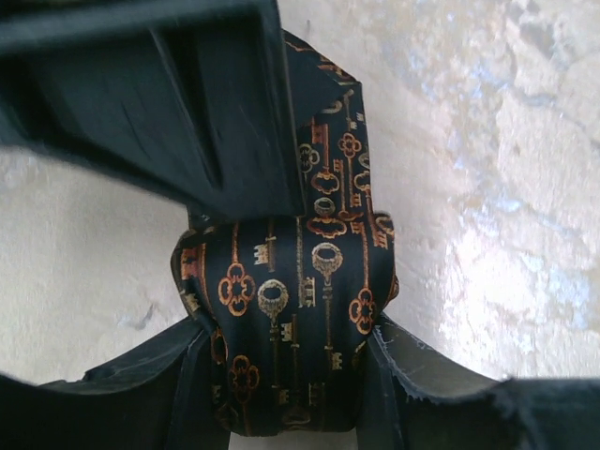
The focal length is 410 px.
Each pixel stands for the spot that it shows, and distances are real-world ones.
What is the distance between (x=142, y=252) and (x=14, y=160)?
78 millimetres

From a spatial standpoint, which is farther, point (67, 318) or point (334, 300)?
point (67, 318)

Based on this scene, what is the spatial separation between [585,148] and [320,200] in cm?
13.5

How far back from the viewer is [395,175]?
17.5cm

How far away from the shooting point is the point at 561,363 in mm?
148

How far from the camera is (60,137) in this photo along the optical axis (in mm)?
99

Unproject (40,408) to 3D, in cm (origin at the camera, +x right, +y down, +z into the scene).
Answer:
(-2.1, 1.5, 3.3)

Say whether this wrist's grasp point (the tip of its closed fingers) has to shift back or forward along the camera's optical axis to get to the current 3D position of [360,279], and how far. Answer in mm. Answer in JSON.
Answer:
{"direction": "back", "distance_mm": 40}

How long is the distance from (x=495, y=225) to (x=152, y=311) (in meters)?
0.145

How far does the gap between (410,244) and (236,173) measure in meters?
0.088

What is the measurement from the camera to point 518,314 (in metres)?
0.155

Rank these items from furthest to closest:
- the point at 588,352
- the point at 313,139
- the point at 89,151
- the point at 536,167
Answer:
the point at 536,167 > the point at 588,352 > the point at 313,139 > the point at 89,151

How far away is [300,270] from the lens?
107mm

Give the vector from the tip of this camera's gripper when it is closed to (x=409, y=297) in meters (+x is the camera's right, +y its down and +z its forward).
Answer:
(0.045, 0.004, 0.011)

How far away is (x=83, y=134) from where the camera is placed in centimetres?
10.1

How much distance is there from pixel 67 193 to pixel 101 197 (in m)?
0.016

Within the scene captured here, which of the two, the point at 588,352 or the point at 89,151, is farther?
the point at 588,352

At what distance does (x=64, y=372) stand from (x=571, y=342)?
19.6cm

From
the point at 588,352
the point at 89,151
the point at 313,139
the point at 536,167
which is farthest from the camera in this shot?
the point at 536,167

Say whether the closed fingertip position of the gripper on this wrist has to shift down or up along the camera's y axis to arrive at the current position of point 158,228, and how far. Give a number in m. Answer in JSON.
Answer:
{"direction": "up", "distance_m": 0.024}

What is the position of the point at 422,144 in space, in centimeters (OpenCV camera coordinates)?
(5.5, -3.6, 17.9)

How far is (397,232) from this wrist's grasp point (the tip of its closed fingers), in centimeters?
5.1

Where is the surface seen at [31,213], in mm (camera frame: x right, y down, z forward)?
(-117, -5, 180)

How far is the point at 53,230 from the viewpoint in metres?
0.177

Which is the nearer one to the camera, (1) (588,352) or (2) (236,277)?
(2) (236,277)

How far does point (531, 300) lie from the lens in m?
0.156

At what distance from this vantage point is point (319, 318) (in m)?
0.108
